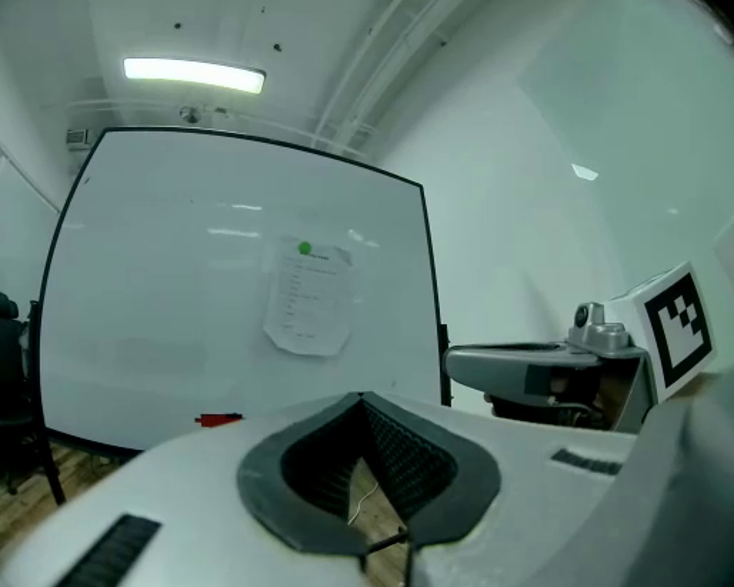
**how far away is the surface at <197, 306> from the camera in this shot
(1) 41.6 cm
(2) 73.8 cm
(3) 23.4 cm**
(1)

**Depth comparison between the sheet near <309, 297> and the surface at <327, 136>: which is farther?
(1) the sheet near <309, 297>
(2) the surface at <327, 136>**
(2)

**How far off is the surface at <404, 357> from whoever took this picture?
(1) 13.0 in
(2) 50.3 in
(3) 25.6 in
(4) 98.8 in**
(3)

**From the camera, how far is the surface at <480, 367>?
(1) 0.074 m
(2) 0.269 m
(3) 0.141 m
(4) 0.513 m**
(3)

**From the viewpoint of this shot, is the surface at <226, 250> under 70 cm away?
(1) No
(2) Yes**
(2)

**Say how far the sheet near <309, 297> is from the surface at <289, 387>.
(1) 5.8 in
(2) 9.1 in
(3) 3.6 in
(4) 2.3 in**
(2)

